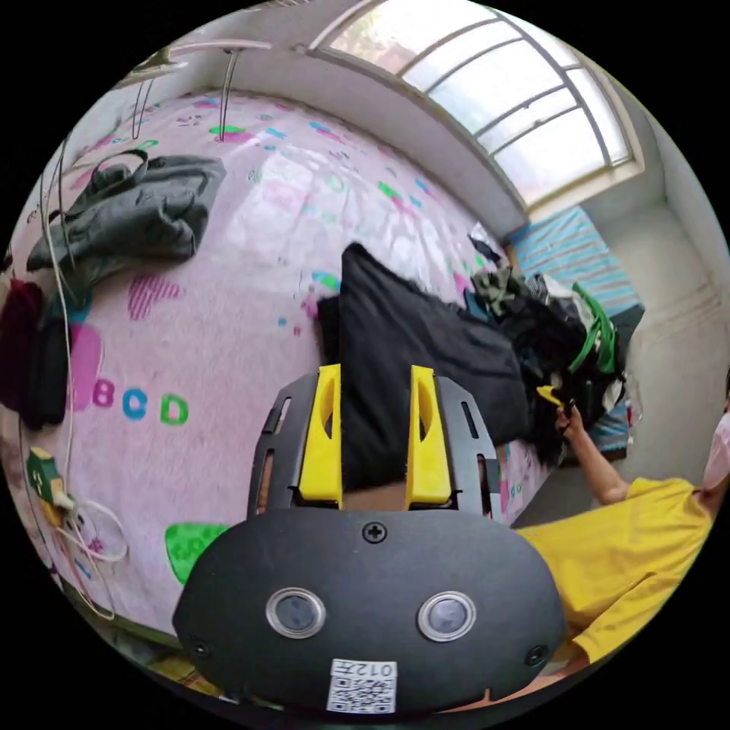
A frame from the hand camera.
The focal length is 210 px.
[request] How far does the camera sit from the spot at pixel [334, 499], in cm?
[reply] 6.2
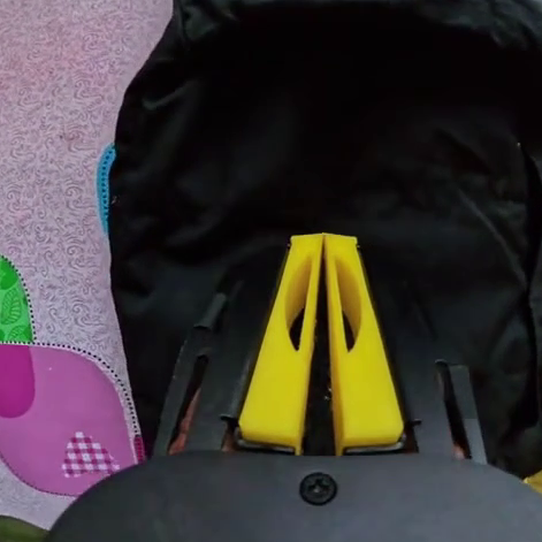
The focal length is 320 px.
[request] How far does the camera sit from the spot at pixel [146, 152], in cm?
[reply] 18.7
